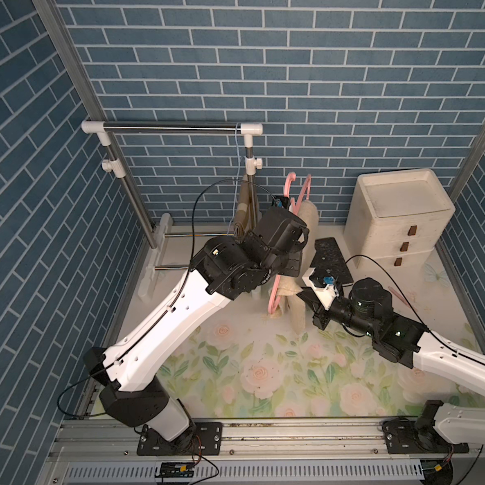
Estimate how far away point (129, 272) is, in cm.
113.0
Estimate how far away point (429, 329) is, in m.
0.56
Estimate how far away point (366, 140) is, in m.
0.99
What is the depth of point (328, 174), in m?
1.09
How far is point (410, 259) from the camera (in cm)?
106.0
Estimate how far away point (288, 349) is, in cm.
90.5
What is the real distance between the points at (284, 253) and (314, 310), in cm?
26.1
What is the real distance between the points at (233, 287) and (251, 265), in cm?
3.8
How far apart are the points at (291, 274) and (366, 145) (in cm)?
63.9
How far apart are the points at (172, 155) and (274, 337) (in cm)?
69.5
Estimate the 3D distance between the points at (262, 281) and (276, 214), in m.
0.11
